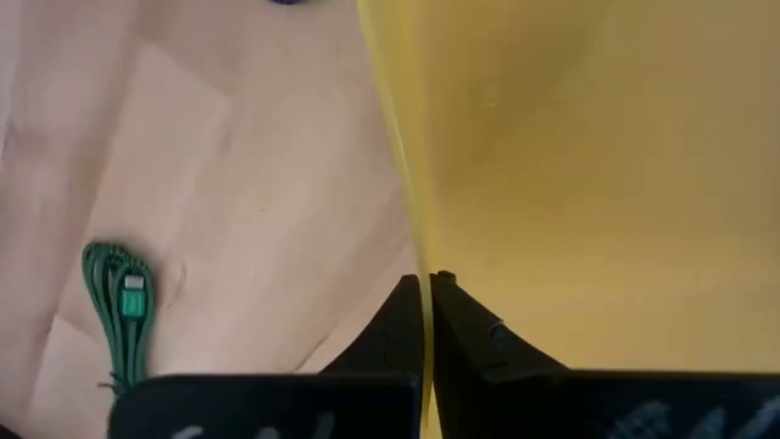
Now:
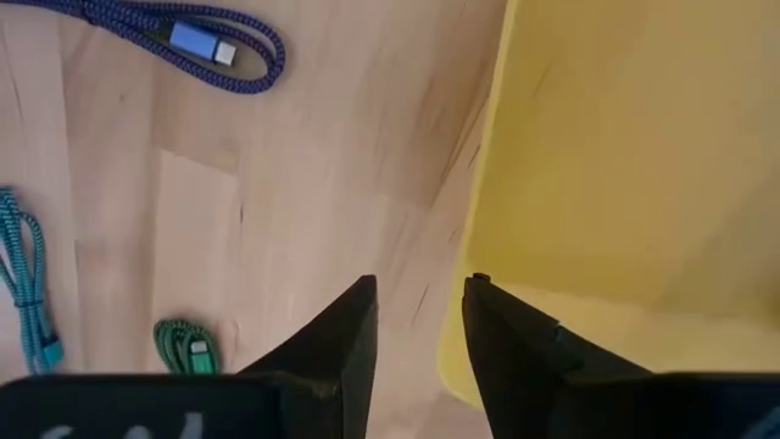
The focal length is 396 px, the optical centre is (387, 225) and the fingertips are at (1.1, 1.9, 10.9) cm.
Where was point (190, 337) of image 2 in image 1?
[126, 268]
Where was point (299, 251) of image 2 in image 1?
[278, 203]
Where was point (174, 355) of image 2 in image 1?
[103, 284]
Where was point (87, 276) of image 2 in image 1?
[13, 168]
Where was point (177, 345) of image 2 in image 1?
[108, 274]
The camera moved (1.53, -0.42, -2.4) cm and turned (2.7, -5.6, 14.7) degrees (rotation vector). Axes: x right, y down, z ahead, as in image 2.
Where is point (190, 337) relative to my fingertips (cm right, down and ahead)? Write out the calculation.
In image 1: (126, 268)
Lens distortion: small
Corrected for the turn = (126, 268) rotated by (-2.7, 5.6, -14.7) degrees = (196, 341)
Parallax in x = 196 - 190 = 6 px, too small to triangulate
Depth ≈ 23.8 cm
Right of the camera ≈ -12.0 cm
Down from the camera ≈ 6.8 cm
Offset = (right, down, depth) - fingertips = (-12.0, 6.8, 23.8) - (1.1, 1.9, 10.9) = (-13.1, 4.9, 12.9) cm
Between the fingers? no
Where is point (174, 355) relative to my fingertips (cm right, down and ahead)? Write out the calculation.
In image 1: (103, 284)
Lens distortion: small
Corrected for the turn = (103, 284) rotated by (-2.7, 5.6, -14.7) degrees = (179, 361)
Parallax in y = 361 - 355 = 6 px, too small to triangulate
Depth ≈ 24.7 cm
Right of the camera = (x - centre x) × depth / focal length = (174 - 387) × 24.7 / 396 = -13.3 cm
Down from the camera = (y - centre y) × depth / focal length = (355 - 225) × 24.7 / 396 = 8.1 cm
Offset = (right, down, depth) - fingertips = (-13.3, 8.1, 24.7) - (1.1, 1.9, 10.9) = (-14.4, 6.2, 13.8) cm
Between the fingers? no
